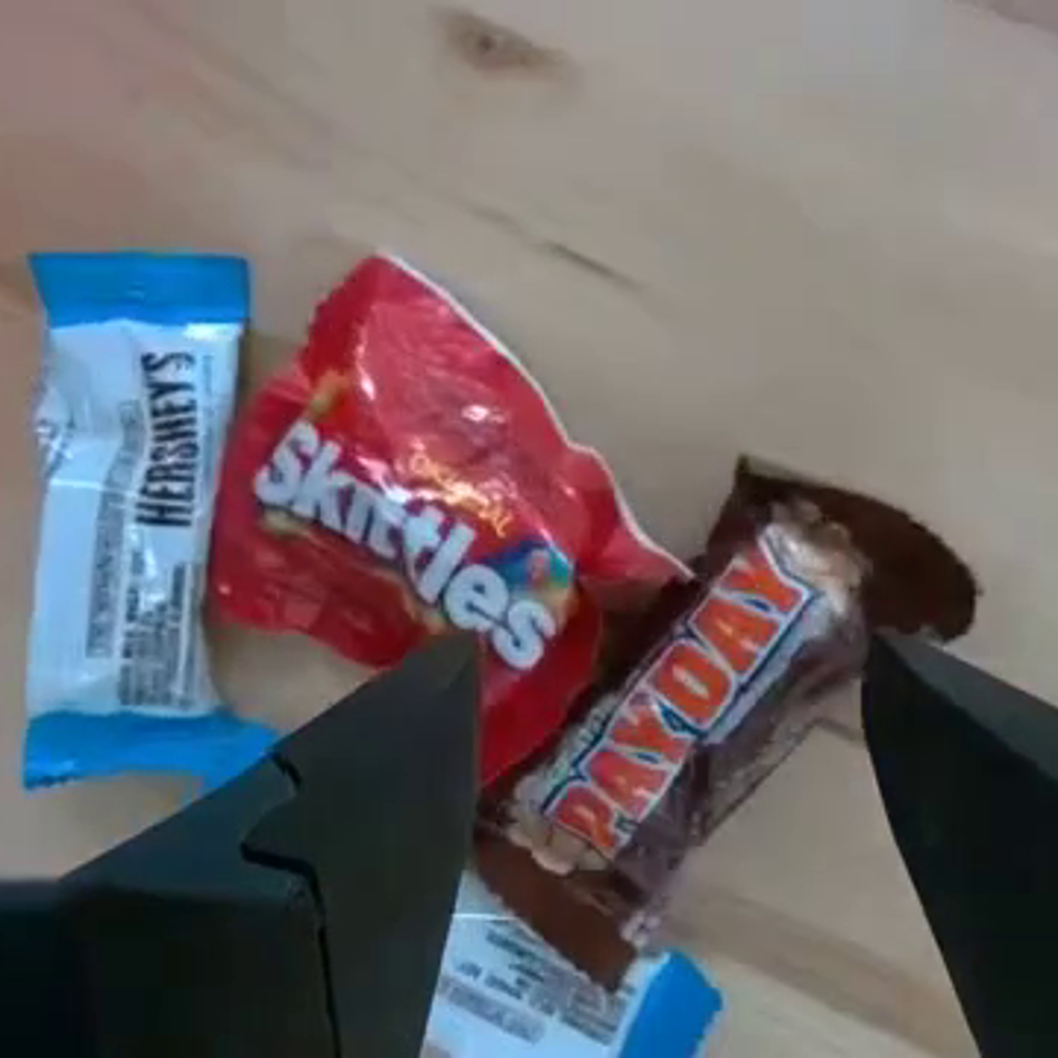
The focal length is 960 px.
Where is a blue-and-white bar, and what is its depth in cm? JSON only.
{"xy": [130, 515], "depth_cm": 15.7}
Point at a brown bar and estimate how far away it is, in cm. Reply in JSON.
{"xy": [686, 706], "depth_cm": 14.6}
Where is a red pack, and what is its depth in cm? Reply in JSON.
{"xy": [421, 559], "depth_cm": 14.9}
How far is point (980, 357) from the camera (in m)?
0.160
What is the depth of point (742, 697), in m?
0.145
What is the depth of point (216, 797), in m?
0.068
